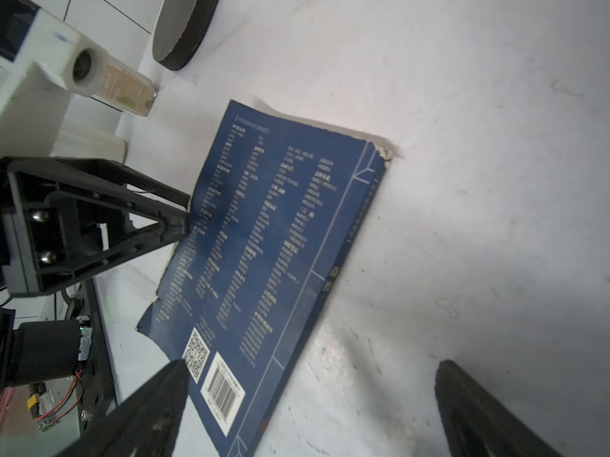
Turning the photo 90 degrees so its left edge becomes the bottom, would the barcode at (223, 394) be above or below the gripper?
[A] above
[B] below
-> B
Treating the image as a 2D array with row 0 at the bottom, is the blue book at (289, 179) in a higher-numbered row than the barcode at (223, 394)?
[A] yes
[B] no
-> A
